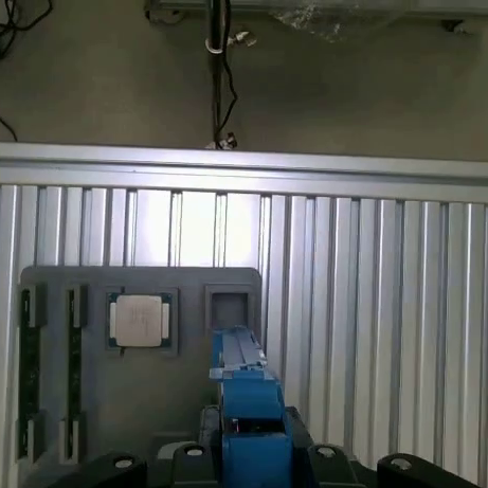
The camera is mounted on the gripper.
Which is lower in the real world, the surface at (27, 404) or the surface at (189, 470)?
The surface at (27, 404)

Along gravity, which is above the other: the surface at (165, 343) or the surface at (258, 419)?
The surface at (258, 419)

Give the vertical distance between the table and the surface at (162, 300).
2 centimeters

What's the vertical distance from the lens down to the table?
37 centimeters

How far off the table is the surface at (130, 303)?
2 centimeters

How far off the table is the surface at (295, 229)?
0 centimeters

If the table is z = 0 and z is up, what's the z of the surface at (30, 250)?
0 centimeters

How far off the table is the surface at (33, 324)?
3 centimeters

